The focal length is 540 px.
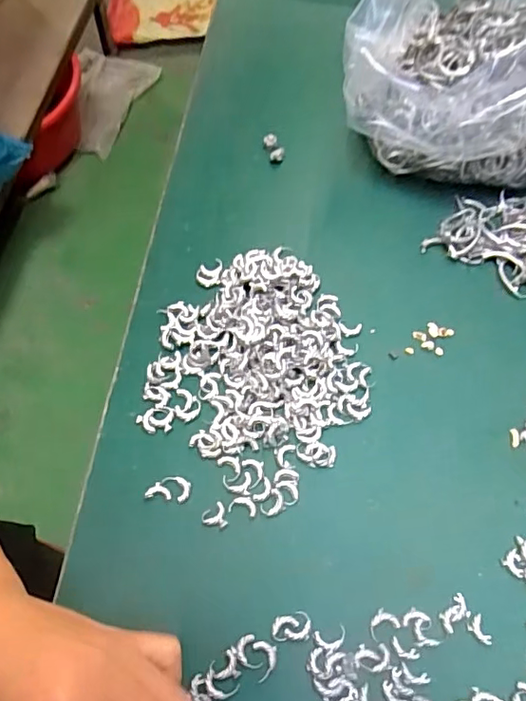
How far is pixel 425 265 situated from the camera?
376mm

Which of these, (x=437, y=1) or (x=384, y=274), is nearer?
(x=384, y=274)

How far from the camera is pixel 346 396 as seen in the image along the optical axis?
12.45 inches

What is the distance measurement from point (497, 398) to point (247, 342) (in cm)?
14.9

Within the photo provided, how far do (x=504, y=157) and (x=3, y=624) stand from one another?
1.288 feet

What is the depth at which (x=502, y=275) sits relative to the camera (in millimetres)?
373

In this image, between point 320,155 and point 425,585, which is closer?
point 425,585

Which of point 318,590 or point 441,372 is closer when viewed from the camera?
point 318,590

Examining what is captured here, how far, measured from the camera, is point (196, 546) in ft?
0.865

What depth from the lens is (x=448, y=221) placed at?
392 millimetres

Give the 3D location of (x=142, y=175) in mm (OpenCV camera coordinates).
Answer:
(-301, -405, 1440)

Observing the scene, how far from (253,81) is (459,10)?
0.158m

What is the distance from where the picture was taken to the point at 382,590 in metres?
0.255

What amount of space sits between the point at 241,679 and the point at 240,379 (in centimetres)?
16.2

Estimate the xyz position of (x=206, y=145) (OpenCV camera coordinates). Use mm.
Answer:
(-43, -141, 433)

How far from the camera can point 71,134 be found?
144.8cm

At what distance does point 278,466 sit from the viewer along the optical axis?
0.291 meters

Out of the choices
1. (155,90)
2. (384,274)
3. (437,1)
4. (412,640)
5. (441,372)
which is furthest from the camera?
(155,90)

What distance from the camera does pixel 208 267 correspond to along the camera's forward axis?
0.368 m

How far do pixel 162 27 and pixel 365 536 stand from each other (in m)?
1.749

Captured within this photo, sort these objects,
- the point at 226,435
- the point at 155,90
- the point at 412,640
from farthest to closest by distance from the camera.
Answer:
the point at 155,90, the point at 226,435, the point at 412,640

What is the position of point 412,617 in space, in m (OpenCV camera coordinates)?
(0.073, 0.132, 0.246)

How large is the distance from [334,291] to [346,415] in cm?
8.6
